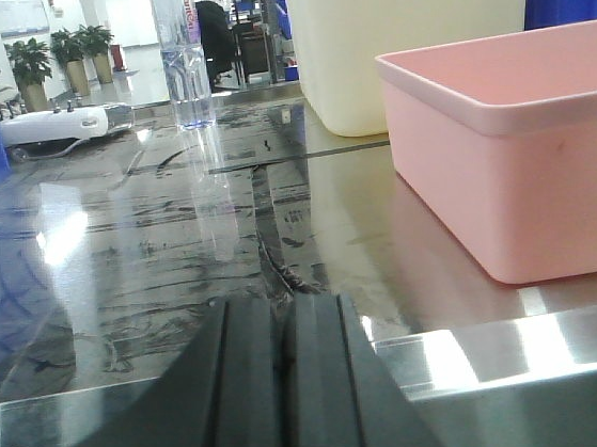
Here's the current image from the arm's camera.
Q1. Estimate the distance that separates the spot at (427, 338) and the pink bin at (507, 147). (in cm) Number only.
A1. 9.9

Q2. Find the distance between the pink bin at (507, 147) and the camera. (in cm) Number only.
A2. 25.4

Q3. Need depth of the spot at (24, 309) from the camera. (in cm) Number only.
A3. 32.9

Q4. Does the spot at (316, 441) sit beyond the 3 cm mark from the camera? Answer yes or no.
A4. Yes.

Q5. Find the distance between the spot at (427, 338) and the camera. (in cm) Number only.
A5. 22.7

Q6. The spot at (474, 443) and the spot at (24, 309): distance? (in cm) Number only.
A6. 26.9

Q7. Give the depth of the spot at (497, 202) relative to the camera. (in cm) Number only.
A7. 27.2

